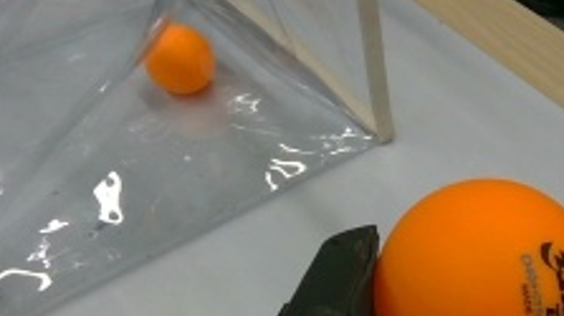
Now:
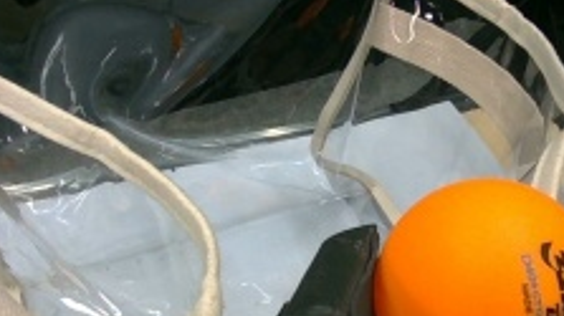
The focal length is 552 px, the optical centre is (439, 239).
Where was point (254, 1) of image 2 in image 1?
out of view
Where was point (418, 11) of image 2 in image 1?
out of view
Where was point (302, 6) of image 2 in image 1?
out of view
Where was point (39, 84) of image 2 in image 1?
out of view
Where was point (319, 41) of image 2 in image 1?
out of view
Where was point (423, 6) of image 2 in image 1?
out of view
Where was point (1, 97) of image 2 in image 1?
out of view
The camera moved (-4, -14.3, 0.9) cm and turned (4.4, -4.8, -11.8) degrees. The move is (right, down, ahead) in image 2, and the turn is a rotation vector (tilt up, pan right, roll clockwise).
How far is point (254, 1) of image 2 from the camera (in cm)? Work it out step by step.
In image 1: out of view, so can't triangulate
Depth by eye ~ 27.6 cm
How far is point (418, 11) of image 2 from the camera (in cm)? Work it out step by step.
In image 1: out of view, so can't triangulate
Depth by eye ~ 30.5 cm
